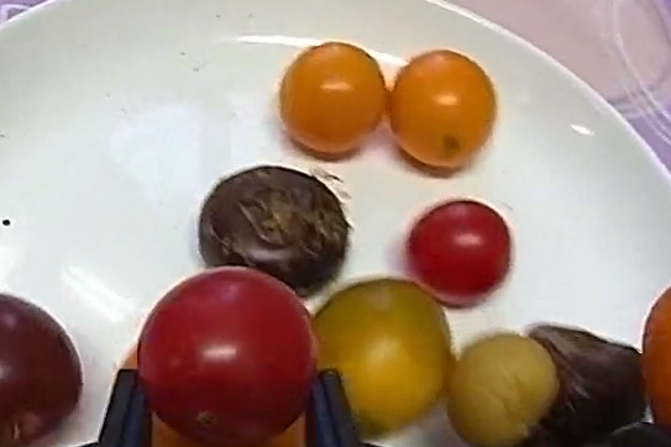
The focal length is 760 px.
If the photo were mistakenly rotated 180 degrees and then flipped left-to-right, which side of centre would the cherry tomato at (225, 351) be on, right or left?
left
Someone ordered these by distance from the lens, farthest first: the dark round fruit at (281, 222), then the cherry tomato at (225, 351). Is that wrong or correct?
correct
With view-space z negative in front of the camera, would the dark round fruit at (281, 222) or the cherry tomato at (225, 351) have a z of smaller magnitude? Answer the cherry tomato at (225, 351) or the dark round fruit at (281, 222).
the cherry tomato
